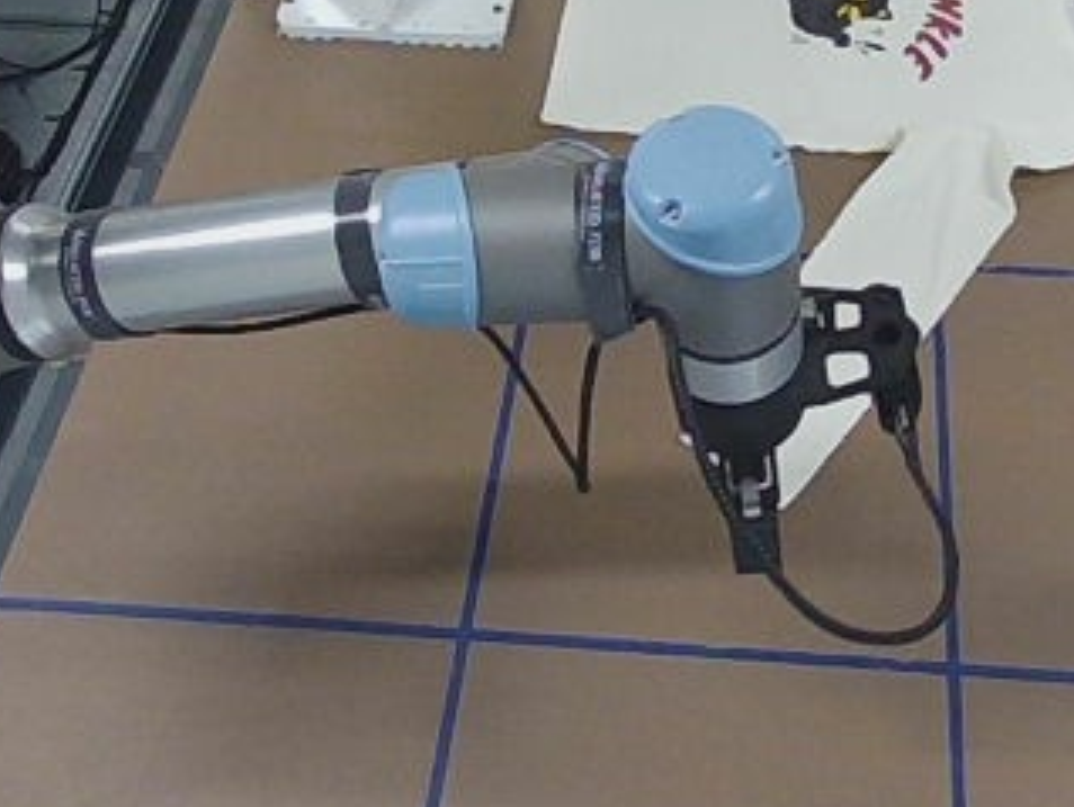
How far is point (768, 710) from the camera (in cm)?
98.9
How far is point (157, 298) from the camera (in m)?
0.712
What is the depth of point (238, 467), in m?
1.110
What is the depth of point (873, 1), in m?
1.454
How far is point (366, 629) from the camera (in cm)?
102.5
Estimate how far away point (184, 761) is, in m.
0.962
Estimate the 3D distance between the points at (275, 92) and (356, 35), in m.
0.113
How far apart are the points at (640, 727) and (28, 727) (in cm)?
48.0
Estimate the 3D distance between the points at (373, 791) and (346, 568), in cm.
18.6
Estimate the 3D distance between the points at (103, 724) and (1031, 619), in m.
0.749
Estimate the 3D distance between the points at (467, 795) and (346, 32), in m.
0.846
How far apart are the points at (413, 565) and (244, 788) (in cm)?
20.9
